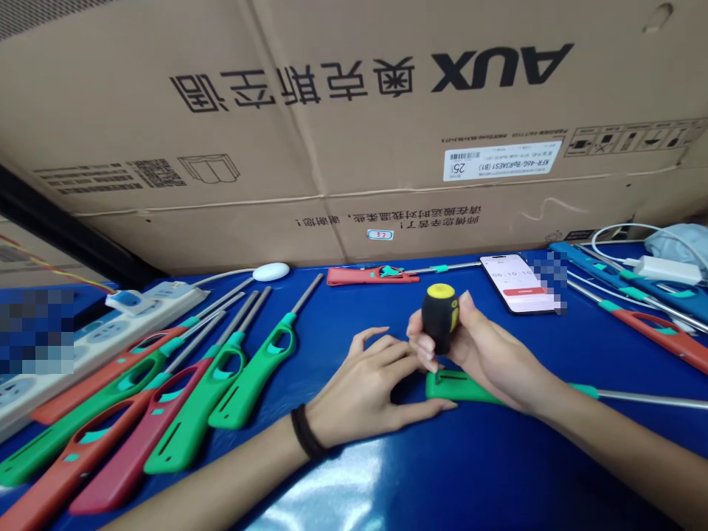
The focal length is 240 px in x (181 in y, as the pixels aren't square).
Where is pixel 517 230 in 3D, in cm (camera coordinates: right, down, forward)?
(28.6, -8.1, 36.8)

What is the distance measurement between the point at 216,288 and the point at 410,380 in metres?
0.38

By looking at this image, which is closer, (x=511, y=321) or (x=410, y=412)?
(x=410, y=412)

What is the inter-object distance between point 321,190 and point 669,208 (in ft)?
1.97

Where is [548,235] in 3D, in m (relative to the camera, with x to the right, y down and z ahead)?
(0.358, -0.072, 0.377)

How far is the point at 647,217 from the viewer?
337 millimetres

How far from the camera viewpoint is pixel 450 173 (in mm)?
294

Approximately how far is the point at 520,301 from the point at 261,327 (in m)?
0.38

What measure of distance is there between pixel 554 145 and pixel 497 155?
69mm

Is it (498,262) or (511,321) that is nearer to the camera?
(511,321)

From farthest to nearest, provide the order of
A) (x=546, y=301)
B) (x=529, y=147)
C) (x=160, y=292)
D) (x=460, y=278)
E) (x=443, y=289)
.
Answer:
(x=160, y=292), (x=460, y=278), (x=546, y=301), (x=529, y=147), (x=443, y=289)

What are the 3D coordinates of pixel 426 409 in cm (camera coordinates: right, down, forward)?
(6.5, 17.0, 20.3)

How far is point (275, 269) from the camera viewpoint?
0.45 metres

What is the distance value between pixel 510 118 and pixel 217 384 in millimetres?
506

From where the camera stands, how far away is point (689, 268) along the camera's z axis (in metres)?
0.27

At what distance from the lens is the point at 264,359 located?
29.7cm

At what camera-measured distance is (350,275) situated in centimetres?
39.8

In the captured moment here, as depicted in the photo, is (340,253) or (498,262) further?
(340,253)

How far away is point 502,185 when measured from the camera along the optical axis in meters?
0.30

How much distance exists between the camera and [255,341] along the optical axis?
0.35m

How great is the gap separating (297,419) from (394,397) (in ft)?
0.29

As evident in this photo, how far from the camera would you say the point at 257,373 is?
0.28 m

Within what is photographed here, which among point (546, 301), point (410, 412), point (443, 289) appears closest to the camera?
point (443, 289)
